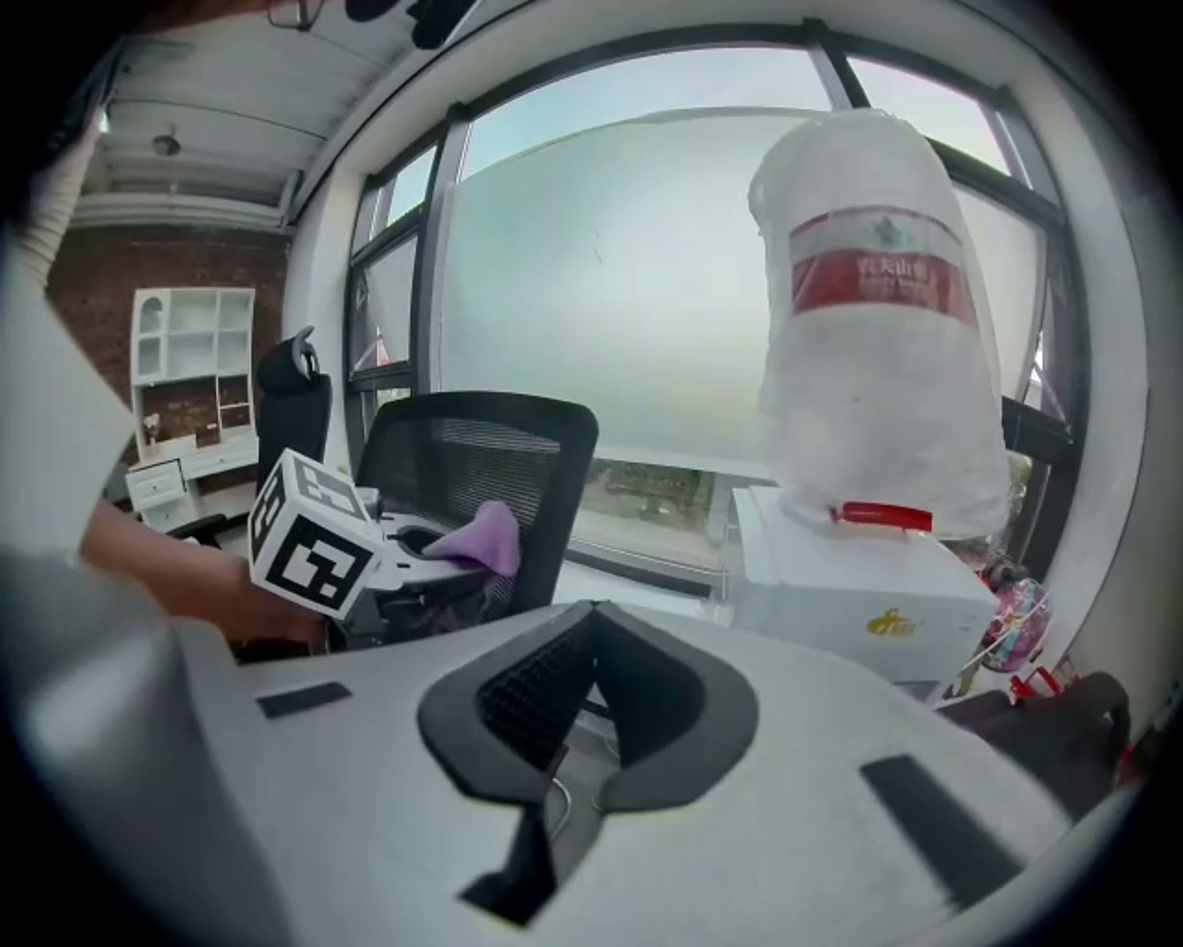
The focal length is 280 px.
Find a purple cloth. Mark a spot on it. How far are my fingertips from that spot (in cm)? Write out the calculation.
Where the fingertips would meet: pixel (576, 597), depth ≈ 10.7 cm
Purple cloth: pixel (487, 541), depth ≈ 24.0 cm
Ahead = object depth - fingertip depth = 24.0 - 10.7 = 13.3 cm
Right of the fingertips ≈ -9.0 cm
Down from the fingertips ≈ 1.5 cm
Total distance = sqrt(ahead^2 + right^2 + down^2) = sqrt(13.3^2 + (-9.0)^2 + 1.5^2) = 16.1 cm
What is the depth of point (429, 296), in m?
1.031
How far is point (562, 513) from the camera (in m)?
0.246
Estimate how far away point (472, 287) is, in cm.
100.5
